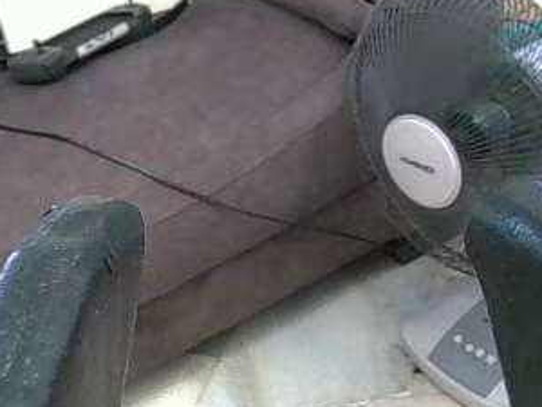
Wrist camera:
what depth is the surface at (186,134) at
I need it in cm. -> ~83.4 cm.
please estimate depth for the surface at (237,377)
I need it in cm. -> ~103.1 cm.
Compare the surface at (515,212) with the surface at (156,94): which one is closer to the camera? -> The surface at (515,212).
